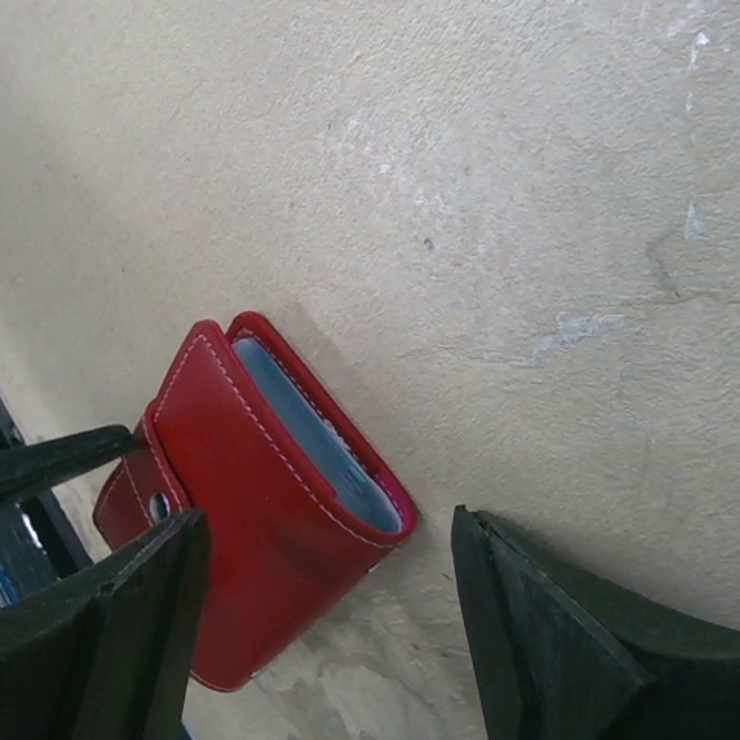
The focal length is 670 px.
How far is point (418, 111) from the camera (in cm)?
14.0
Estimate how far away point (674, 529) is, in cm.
12.4
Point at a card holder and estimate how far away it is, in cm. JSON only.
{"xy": [258, 455], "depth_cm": 16.3}
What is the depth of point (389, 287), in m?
0.15
